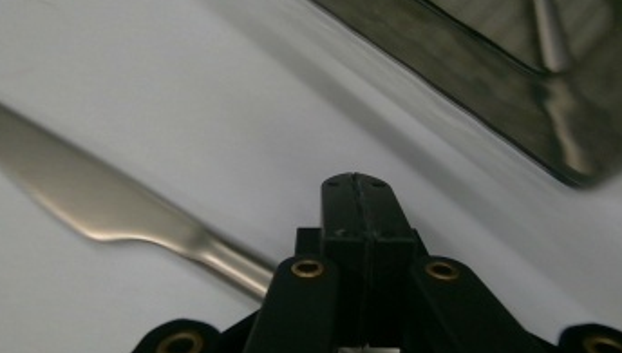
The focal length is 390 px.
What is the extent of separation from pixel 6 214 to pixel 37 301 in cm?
3.2

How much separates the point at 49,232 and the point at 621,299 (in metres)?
0.176

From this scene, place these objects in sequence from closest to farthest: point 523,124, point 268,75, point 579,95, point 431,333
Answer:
point 431,333 < point 579,95 < point 523,124 < point 268,75

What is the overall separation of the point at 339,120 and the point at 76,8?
0.387 feet

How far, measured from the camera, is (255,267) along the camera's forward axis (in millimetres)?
119

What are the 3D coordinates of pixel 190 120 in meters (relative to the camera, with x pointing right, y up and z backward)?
(-0.043, 0.020, -0.140)

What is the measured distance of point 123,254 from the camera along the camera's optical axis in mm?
121

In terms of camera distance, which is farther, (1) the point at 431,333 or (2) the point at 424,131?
(2) the point at 424,131

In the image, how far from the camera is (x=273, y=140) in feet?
0.451

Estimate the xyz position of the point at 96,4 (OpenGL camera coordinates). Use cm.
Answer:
(-8.8, 7.1, -16.1)

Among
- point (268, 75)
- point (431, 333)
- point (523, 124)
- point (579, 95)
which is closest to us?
point (431, 333)

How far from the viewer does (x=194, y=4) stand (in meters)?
0.161

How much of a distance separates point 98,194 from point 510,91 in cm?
13.6

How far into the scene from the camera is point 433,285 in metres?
0.066

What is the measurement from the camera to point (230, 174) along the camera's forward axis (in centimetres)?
13.2

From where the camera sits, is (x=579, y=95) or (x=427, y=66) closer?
(x=579, y=95)

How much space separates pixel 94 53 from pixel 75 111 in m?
0.026

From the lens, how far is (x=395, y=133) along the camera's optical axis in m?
0.139

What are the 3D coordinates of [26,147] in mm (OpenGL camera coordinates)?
(-98, 10, -135)

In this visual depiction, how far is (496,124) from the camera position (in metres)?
0.136

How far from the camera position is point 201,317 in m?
0.114

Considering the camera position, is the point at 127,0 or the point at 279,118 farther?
the point at 127,0

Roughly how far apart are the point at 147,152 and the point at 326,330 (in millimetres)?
103
